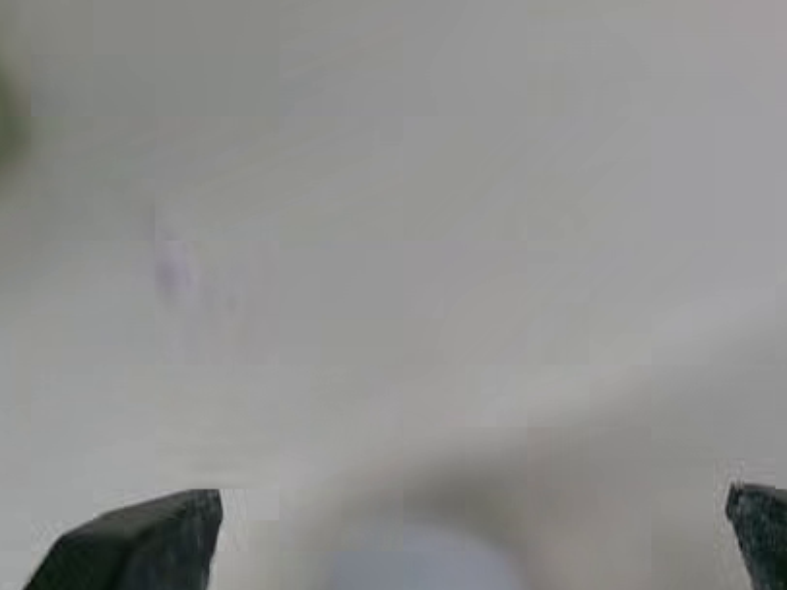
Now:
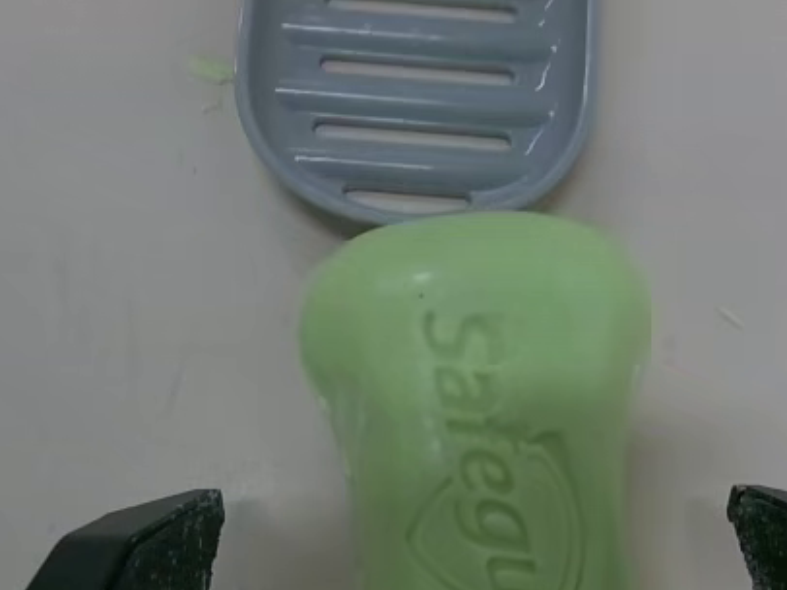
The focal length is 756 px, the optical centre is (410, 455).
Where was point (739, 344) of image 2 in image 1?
out of view
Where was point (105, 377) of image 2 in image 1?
out of view
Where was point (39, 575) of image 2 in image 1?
on the gripper
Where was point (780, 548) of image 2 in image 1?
on the gripper
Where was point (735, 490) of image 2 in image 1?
on the gripper
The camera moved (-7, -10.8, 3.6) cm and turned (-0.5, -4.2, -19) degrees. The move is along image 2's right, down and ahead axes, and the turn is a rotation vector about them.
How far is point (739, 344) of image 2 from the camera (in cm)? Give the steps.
Same point in image 1: out of view, so can't triangulate
Depth ≈ 12.3 cm
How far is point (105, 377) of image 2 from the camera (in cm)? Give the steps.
Same point in image 1: out of view, so can't triangulate
Depth ≈ 12.3 cm
